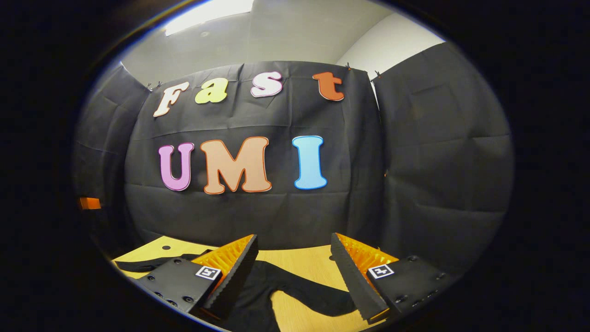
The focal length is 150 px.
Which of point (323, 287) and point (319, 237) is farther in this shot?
point (319, 237)

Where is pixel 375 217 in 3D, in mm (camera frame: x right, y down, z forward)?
(506, 249, 787)

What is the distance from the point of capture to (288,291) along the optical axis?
0.348m

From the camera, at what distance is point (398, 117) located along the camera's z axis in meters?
0.661

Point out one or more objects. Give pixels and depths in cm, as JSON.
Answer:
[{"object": "table", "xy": [303, 256], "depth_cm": 59.4}]

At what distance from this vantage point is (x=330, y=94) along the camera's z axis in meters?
0.740

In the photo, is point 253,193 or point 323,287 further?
point 253,193

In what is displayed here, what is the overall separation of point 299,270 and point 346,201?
452mm

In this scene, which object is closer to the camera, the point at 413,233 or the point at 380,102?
the point at 413,233

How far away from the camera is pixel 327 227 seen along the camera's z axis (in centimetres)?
74.3

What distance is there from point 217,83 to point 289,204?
38.12 inches

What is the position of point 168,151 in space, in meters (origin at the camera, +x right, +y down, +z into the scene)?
(-0.721, -0.190, 0.650)

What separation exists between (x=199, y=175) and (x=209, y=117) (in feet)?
1.243

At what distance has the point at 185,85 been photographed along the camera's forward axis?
0.648 metres

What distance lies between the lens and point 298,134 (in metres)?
0.731

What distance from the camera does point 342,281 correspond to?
0.377m

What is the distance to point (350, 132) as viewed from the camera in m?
0.739

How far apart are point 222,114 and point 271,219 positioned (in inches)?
27.62
